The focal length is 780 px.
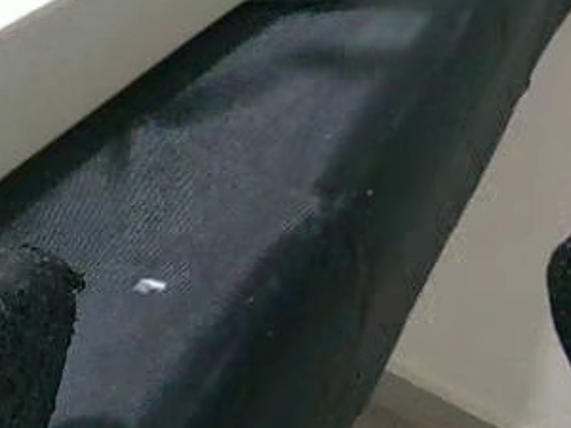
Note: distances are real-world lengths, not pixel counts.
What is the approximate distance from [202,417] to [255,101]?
0.09 meters

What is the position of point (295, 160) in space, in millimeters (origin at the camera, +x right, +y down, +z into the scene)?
(2, -13, 181)

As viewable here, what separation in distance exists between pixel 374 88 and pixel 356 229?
4.7 centimetres

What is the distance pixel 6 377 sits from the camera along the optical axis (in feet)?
0.24

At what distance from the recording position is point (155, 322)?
142mm

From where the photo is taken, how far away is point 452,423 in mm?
923

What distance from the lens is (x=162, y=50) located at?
19.6 cm

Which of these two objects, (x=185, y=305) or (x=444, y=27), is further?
(x=444, y=27)

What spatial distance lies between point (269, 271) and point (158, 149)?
0.139 ft

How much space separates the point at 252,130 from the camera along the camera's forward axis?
18.7 cm

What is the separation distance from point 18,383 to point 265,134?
118 mm

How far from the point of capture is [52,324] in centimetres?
8.8

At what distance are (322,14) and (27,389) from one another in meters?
0.17

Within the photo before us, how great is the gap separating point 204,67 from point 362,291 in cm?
7.3

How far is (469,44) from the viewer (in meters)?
0.25

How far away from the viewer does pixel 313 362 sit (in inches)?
6.60

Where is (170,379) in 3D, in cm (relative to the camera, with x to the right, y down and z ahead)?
(-2.1, 2.9, 13.4)

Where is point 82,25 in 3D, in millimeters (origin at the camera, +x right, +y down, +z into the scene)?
(-45, -41, 163)

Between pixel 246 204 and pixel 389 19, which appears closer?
pixel 246 204

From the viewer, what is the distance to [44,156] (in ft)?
0.56
